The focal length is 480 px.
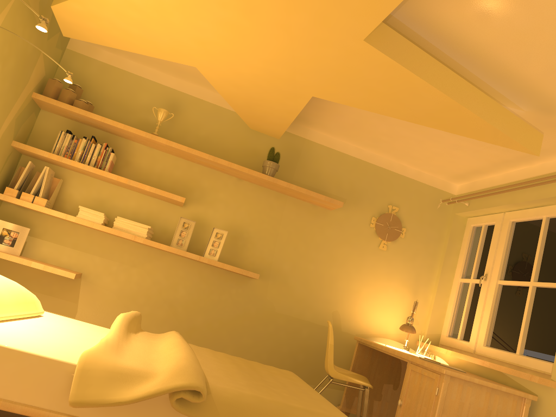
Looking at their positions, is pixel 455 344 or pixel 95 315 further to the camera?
pixel 455 344

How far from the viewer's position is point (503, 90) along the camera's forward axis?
2.90m

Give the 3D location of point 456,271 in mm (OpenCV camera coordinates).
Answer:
(1683, 597, 4545)

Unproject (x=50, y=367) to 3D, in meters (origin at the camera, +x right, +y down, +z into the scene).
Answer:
(-0.84, 0.58, 1.77)

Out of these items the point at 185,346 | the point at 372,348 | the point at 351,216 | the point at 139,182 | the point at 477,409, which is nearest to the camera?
the point at 185,346

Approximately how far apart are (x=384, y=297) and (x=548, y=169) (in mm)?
1739

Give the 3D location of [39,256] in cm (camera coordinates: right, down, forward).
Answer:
(-188, 38, 381)

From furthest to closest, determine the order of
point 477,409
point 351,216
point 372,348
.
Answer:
point 351,216 → point 372,348 → point 477,409

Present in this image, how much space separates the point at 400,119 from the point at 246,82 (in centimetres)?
106

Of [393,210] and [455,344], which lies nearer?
[455,344]

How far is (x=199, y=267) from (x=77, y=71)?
6.36 feet

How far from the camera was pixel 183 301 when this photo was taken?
402 cm

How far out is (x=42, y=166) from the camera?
388 cm

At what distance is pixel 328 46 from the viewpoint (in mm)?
2531

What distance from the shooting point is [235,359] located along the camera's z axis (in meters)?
2.82

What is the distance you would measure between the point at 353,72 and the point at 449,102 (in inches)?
22.6

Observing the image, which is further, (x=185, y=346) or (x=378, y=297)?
(x=378, y=297)

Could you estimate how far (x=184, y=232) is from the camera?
12.9 feet

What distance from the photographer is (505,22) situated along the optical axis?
7.64ft

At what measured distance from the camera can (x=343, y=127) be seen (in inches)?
165

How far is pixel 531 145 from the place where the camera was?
119 inches

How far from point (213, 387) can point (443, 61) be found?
85.4 inches

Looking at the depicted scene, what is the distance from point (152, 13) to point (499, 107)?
210 cm
